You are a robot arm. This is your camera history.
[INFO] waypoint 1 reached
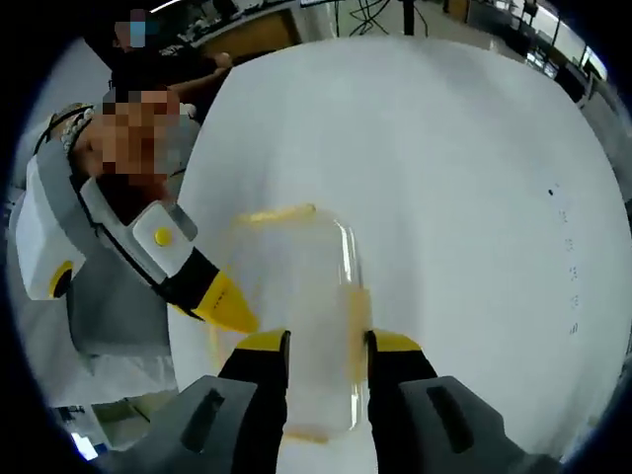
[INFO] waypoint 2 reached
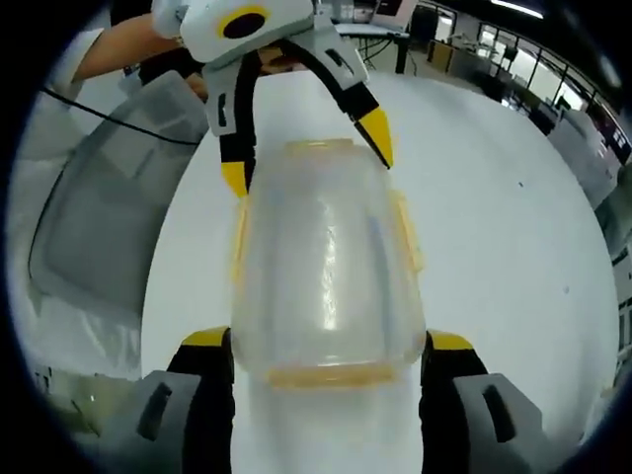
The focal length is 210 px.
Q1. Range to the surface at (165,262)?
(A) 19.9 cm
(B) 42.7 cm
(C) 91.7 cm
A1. A

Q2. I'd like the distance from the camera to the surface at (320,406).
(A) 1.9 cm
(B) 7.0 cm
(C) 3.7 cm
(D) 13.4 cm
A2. D

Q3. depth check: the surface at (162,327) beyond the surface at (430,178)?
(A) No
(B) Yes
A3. A

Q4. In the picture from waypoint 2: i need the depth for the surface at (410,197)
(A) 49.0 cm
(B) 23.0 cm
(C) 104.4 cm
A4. B

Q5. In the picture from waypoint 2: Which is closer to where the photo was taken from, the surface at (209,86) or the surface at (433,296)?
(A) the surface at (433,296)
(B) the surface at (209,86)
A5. B

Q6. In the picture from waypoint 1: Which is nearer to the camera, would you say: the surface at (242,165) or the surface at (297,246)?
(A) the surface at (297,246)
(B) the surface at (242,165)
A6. A

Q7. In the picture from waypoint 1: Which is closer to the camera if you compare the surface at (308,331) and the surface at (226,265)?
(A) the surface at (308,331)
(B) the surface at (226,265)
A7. A

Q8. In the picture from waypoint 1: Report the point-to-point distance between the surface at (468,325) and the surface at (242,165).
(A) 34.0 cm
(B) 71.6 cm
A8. A

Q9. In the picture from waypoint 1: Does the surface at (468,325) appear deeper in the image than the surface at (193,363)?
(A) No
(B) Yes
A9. A

